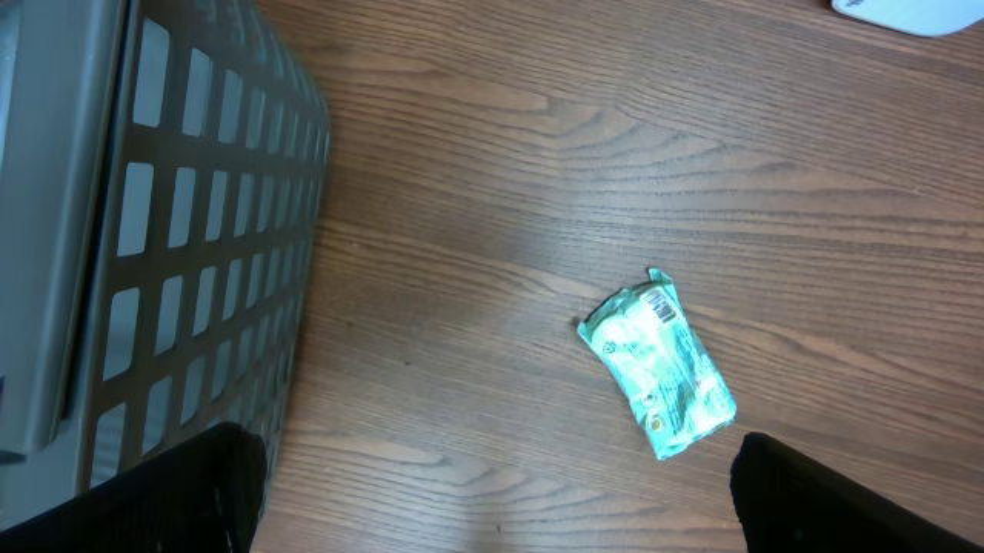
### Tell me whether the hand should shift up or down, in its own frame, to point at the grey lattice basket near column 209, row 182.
up

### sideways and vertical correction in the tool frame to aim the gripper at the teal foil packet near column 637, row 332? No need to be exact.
right: 4 in / down: 5 in

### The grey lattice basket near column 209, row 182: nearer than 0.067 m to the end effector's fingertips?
no

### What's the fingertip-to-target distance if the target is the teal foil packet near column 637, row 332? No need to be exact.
~11 in

